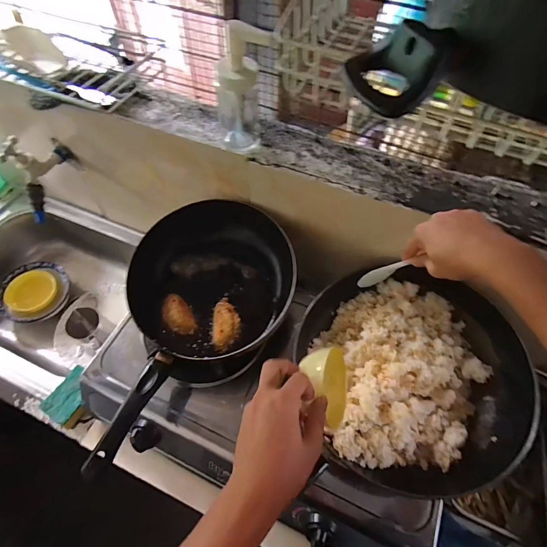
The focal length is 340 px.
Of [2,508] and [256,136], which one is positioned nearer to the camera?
[256,136]

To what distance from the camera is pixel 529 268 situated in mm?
313

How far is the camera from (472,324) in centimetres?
54.2

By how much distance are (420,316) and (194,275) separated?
405 millimetres

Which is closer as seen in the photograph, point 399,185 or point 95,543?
point 399,185

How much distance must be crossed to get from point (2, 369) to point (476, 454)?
872 mm

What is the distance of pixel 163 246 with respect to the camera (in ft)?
2.00

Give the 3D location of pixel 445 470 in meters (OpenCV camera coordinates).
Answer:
(0.227, 0.262, 0.451)

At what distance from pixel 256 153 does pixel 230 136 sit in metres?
0.06

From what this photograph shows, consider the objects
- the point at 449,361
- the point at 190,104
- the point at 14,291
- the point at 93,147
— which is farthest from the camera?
the point at 14,291

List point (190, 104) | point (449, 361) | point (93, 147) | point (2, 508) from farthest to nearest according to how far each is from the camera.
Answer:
point (2, 508) → point (93, 147) → point (190, 104) → point (449, 361)

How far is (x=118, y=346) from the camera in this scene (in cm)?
61.4

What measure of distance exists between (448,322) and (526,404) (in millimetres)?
146

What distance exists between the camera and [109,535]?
1.22 metres

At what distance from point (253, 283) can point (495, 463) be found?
0.44 m

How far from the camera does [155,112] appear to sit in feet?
1.93

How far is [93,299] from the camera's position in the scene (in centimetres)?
92.9

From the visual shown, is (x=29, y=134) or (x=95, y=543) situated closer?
(x=29, y=134)

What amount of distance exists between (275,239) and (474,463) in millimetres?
451

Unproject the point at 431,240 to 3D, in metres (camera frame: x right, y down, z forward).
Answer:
(0.184, -0.038, 0.397)

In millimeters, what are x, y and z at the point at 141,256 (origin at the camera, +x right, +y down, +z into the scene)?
(-223, -29, 578)

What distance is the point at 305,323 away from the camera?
540 millimetres

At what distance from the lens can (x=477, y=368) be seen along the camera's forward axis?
49.8 centimetres
